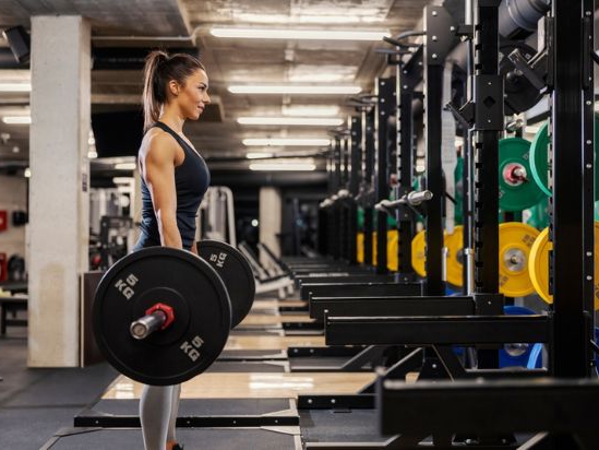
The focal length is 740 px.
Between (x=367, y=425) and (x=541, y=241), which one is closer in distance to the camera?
(x=541, y=241)

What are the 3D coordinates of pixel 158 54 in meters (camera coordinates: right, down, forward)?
(-0.44, -0.53, 2.29)

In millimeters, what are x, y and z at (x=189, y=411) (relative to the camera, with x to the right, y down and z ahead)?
(-505, 853, 3389)

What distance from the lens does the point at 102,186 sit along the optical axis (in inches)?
597

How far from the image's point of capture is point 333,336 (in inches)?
92.5

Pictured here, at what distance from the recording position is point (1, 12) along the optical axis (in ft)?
15.5

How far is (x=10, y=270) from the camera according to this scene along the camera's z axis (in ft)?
49.2

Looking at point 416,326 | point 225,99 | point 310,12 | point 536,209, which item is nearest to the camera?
point 416,326

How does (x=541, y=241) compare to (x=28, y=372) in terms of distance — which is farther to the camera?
(x=28, y=372)

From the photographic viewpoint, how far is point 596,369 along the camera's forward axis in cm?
253

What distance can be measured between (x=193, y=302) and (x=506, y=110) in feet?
5.32

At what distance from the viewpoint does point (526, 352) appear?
337 cm

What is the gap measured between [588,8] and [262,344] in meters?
3.84

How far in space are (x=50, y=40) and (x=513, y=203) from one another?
9.90ft

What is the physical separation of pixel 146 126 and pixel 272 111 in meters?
7.23

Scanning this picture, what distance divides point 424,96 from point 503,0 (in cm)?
60

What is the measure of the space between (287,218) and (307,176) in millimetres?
1655

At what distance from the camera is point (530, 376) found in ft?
8.53

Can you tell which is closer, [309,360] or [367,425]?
[367,425]

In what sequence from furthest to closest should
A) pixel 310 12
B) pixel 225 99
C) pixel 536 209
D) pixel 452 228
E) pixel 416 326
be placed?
1. pixel 225 99
2. pixel 310 12
3. pixel 536 209
4. pixel 452 228
5. pixel 416 326

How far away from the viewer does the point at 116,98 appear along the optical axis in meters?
7.66

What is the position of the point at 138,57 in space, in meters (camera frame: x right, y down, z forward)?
(-1.21, -1.25, 5.53)

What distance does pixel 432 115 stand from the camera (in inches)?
142
